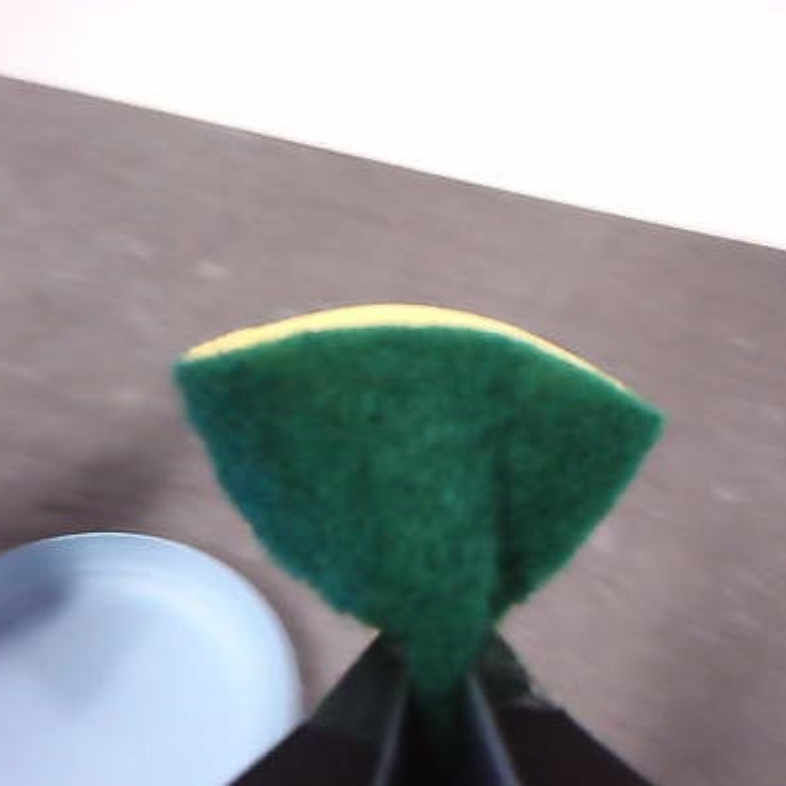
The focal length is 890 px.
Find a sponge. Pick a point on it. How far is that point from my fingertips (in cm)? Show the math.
Where the fingertips would meet: pixel (434, 642), depth ≈ 13.4 cm
Sponge: pixel (416, 454), depth ≈ 11.2 cm
Ahead = object depth − fingertip depth = 11.2 − 13.4 = -2.2 cm
Right of the fingertips ≈ -0.2 cm
Down from the fingertips ≈ -2.8 cm
Distance = √(ahead² + right² + down²) = √((-2.2)² + (-0.2)² + (-2.8)²) = 3.6 cm
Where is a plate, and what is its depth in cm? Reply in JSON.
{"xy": [123, 676], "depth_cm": 44.6}
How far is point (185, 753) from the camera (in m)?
0.421
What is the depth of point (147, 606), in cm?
47.0
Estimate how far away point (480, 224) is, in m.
0.739
